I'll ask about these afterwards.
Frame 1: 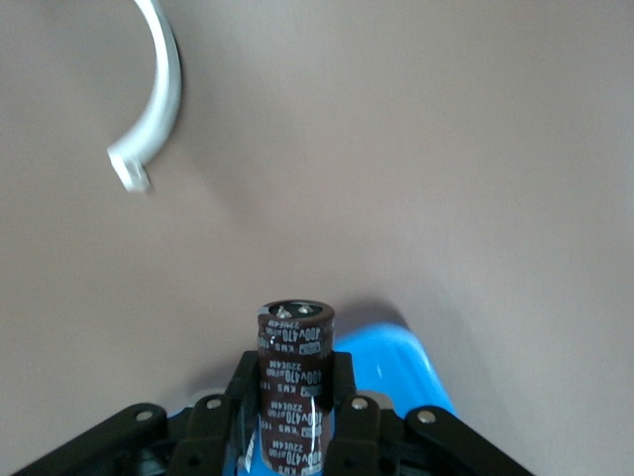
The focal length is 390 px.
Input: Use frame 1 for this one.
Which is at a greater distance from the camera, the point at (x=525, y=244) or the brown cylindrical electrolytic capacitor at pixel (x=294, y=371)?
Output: point at (x=525, y=244)
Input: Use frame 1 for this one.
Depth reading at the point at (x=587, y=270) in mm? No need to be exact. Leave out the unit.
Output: 325
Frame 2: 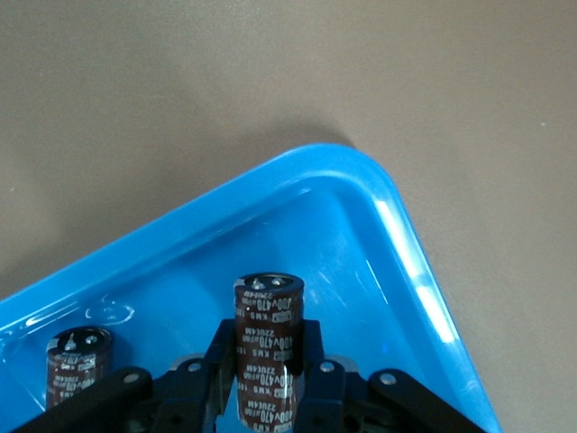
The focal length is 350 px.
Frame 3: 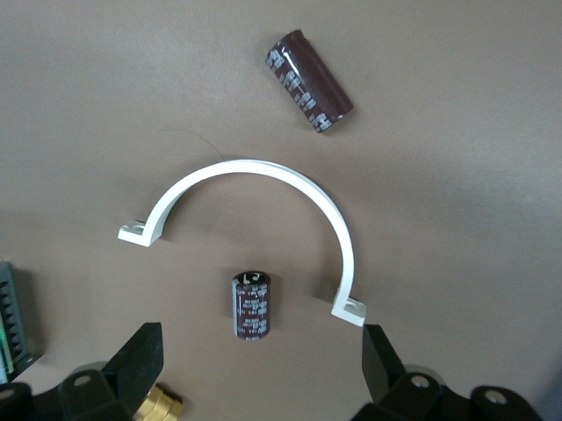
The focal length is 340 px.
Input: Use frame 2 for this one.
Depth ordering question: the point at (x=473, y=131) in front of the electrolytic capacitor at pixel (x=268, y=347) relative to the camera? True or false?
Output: false
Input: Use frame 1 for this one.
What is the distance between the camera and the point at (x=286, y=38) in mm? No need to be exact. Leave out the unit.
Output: 287
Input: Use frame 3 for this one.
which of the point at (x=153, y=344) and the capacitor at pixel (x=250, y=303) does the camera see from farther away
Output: capacitor at pixel (x=250, y=303)
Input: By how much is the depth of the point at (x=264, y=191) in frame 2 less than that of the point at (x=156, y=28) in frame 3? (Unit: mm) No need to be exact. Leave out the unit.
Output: 89
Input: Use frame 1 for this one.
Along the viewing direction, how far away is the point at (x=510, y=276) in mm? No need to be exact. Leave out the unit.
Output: 329
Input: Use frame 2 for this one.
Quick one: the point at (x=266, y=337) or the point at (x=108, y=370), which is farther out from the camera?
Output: point at (x=108, y=370)
